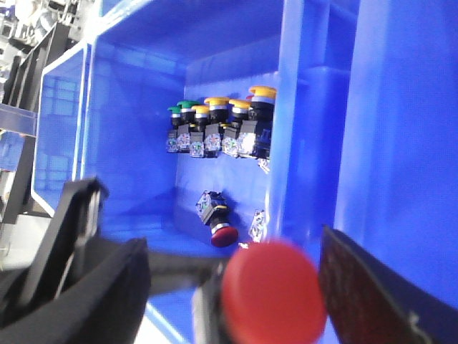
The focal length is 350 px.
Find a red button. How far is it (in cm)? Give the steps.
Position in the image: (270, 294)
Opposite edges: (222, 292), (320, 292)
Span in the image = 320 - 222 = 98 px
True span ~ 3.1 cm
Distance from the camera = focal length * true span / span in the image = 350 * 3.1 / 98 = 11.1 cm
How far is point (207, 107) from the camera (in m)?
0.522
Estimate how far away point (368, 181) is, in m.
0.151
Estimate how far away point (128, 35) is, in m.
0.517
